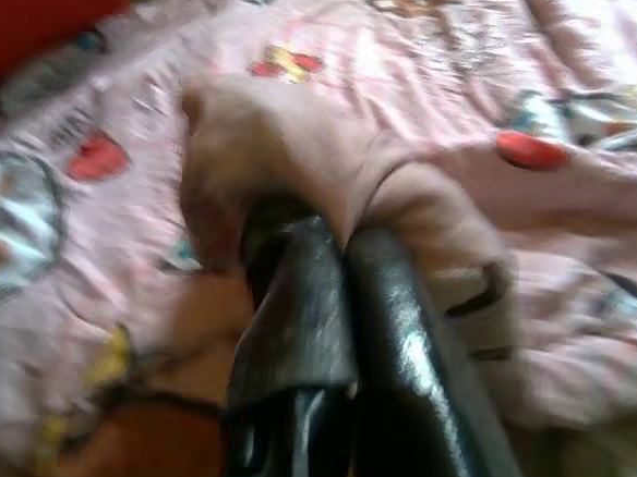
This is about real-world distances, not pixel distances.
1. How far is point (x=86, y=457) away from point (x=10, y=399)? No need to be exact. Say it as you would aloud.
ninety-two millimetres
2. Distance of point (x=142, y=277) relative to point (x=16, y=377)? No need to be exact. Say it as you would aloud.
one hundred sixteen millimetres
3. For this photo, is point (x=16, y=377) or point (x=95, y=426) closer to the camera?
point (x=95, y=426)
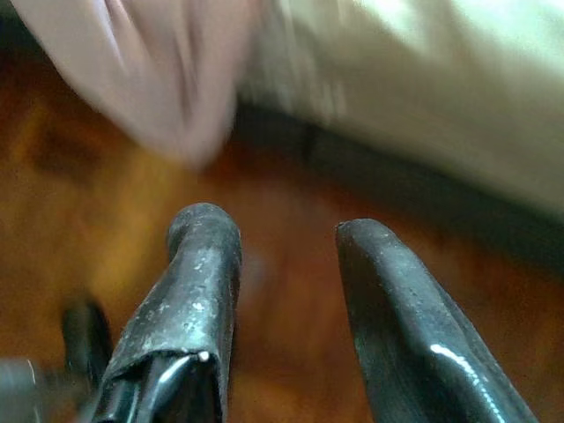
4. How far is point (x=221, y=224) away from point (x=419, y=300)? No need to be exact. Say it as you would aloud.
forty-eight millimetres
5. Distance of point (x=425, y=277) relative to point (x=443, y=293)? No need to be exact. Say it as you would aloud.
four millimetres
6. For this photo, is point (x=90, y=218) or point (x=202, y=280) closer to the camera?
point (x=202, y=280)
